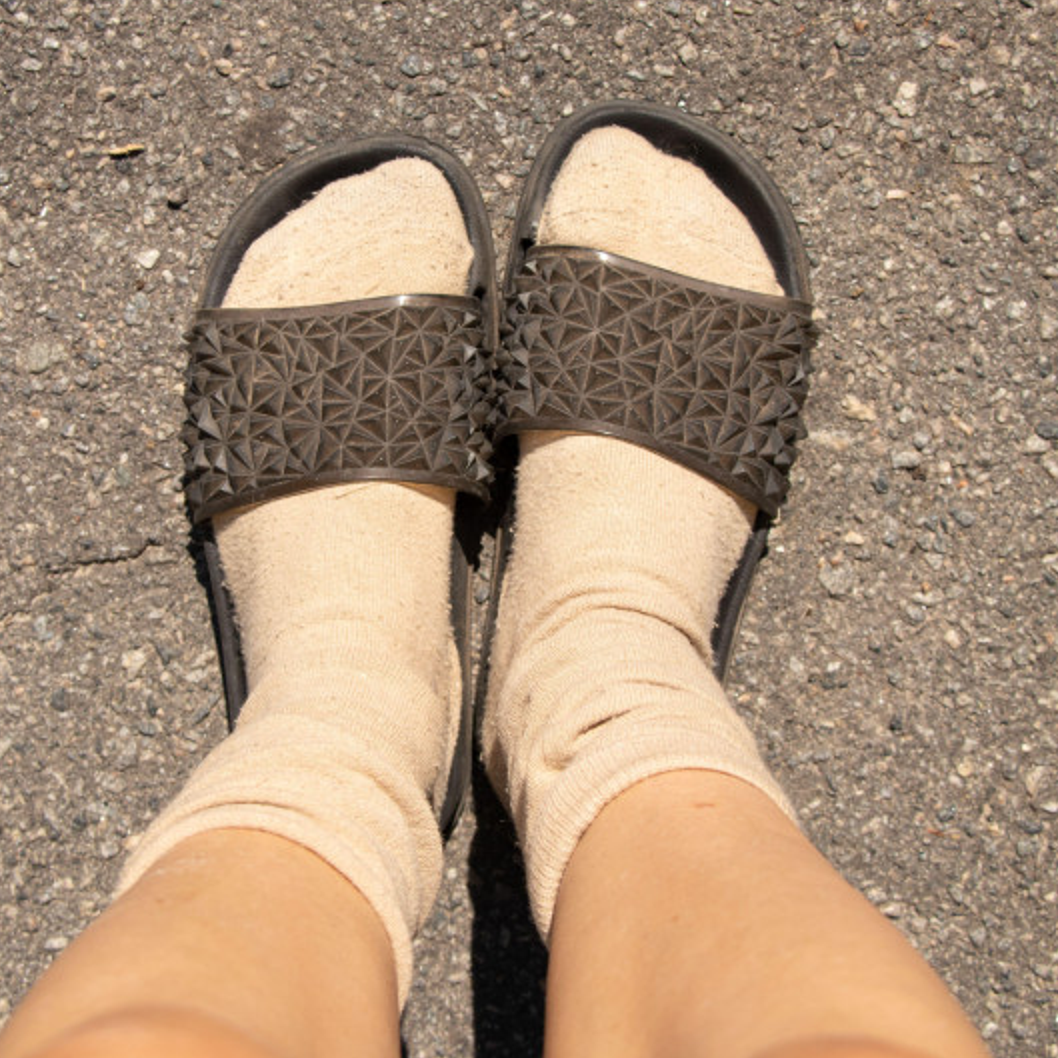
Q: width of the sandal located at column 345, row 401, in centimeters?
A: 10.2cm
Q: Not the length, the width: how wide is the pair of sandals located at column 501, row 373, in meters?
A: 0.216m
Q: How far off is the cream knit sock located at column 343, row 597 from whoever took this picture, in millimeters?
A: 486mm
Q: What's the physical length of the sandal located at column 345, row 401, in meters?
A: 0.236m
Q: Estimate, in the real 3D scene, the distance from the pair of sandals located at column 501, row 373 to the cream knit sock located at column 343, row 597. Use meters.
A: 0.096m
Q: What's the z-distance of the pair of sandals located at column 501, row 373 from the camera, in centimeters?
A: 51.1cm
